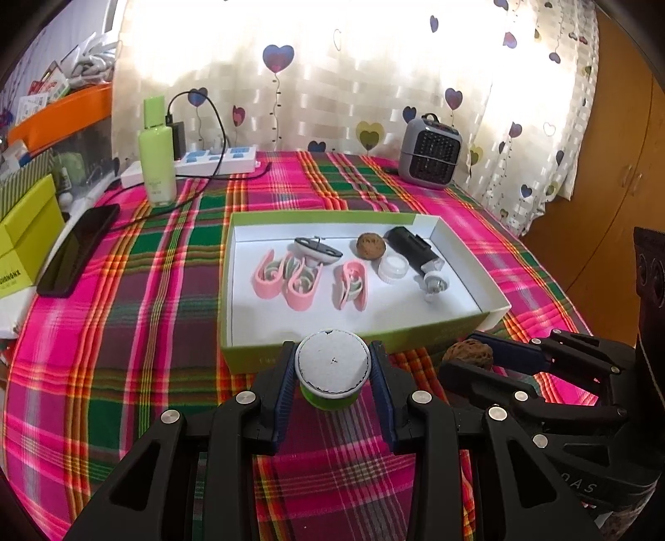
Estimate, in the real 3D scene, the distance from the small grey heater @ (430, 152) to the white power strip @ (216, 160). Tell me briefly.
Straight line: 370 mm.
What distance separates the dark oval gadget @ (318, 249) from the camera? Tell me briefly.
Maybe 226 mm.
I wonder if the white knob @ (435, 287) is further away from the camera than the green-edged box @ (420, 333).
Yes
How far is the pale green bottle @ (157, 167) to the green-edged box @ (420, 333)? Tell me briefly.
About 344 mm, straight-line.
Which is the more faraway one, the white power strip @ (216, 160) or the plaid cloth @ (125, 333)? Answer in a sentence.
The white power strip sits farther back.
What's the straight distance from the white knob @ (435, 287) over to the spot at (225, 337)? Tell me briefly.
Roughly 184 mm in a straight line.
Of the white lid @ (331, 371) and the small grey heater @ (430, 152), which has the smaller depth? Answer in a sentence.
The white lid is closer to the camera.
